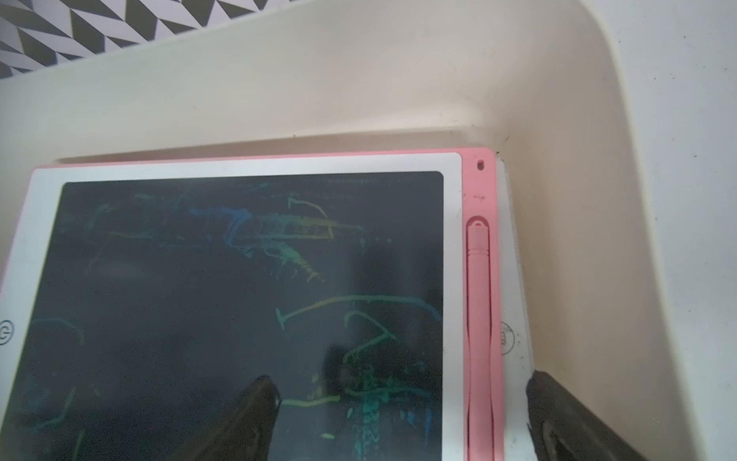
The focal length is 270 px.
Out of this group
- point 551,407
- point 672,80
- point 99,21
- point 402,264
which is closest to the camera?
point 551,407

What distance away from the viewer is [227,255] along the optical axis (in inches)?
5.60

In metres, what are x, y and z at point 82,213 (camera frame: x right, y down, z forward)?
(-0.168, -0.009, 0.162)

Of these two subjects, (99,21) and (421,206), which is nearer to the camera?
(421,206)

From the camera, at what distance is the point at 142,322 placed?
0.486 ft

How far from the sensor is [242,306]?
0.14 meters

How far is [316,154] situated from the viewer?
0.454 ft

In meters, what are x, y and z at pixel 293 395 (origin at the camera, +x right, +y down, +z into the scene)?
(-0.037, 0.075, 0.130)

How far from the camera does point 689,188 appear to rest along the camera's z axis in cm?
13.4

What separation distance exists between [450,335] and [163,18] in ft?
0.89

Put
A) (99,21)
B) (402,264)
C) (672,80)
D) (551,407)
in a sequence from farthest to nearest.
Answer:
(99,21) > (672,80) > (402,264) > (551,407)

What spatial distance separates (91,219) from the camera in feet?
0.53

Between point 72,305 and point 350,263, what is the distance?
0.540 ft

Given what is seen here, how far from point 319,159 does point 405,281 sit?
7.2 centimetres

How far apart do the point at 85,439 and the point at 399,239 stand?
199 mm

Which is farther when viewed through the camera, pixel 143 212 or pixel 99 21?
pixel 99 21

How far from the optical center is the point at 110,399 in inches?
5.82

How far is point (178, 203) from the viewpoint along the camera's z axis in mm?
151

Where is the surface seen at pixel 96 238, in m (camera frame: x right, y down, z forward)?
(-0.157, 0.004, 0.158)

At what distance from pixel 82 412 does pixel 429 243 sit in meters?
0.21

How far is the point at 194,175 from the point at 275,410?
0.12m

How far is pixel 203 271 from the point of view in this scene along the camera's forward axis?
14.4 centimetres

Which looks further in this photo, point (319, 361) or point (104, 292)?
point (104, 292)
